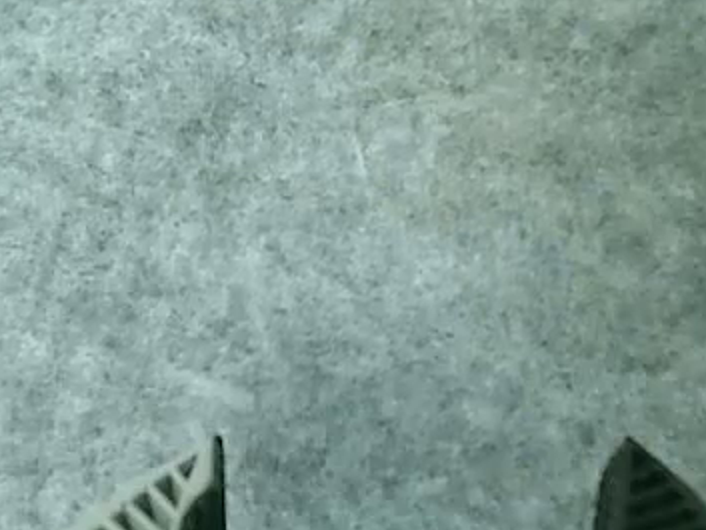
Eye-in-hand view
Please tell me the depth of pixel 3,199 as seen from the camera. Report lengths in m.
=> Around 0.16 meters.
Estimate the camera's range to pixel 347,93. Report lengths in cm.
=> Estimated at 17 centimeters.
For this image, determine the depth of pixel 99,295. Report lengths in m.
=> Looks like 0.16 meters.
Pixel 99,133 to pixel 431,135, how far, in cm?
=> Just about 6 centimeters.
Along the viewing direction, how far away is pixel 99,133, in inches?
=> Somewhere near 7 inches.
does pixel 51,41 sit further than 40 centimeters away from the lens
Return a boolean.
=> False
